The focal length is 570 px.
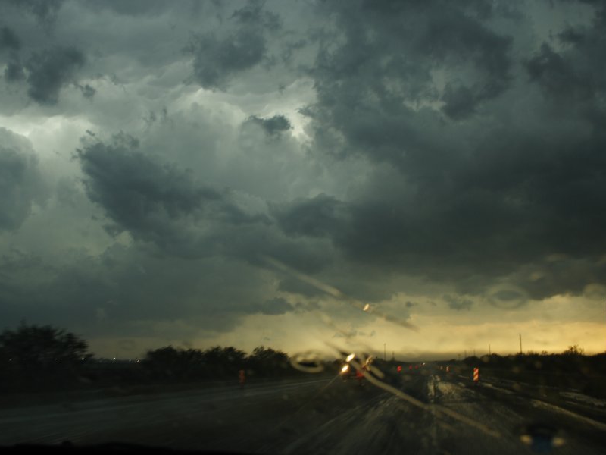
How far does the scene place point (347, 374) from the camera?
130 feet

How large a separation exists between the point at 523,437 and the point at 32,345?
30.7 meters

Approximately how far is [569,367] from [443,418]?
67.9 m

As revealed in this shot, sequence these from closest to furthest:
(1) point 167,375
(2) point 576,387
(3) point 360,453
(3) point 360,453, (2) point 576,387, (1) point 167,375

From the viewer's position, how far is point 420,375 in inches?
2950

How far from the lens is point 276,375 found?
70.4 metres

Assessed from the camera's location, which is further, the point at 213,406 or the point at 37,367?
the point at 37,367

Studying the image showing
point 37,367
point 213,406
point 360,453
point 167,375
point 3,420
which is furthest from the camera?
point 167,375

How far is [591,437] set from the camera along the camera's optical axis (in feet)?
42.3

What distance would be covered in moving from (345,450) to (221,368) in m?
53.2

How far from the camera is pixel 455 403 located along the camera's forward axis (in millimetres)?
23109

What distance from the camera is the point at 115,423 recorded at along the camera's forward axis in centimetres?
1462

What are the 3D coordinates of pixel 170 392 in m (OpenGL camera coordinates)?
(-7.57, -9.43, -32.37)

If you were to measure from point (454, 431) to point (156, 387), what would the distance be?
2668 cm

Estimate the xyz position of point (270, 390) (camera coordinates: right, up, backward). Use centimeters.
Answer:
(-190, -962, -3349)

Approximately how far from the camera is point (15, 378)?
27.8 metres

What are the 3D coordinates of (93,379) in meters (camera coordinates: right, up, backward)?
(-13.26, -9.62, -35.69)

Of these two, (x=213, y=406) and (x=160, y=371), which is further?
(x=160, y=371)

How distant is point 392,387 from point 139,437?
93.7 ft

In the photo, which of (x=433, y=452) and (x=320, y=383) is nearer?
(x=433, y=452)

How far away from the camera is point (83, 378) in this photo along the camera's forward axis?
34462mm

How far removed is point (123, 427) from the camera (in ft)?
45.1

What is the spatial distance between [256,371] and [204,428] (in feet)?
194
